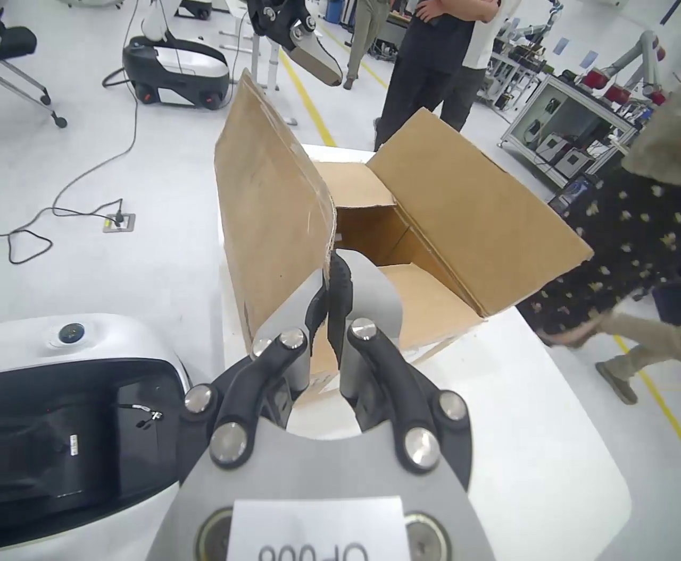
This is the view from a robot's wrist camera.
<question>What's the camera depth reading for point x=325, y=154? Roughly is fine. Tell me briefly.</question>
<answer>Roughly 74 cm.</answer>
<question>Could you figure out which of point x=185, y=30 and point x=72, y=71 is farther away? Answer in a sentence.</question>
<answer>Point x=185, y=30 is the farther one.</answer>
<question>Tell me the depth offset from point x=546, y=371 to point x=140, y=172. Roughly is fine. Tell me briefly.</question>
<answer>87 cm.</answer>
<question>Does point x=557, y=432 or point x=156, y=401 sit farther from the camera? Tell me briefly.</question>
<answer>Farther: point x=156, y=401</answer>
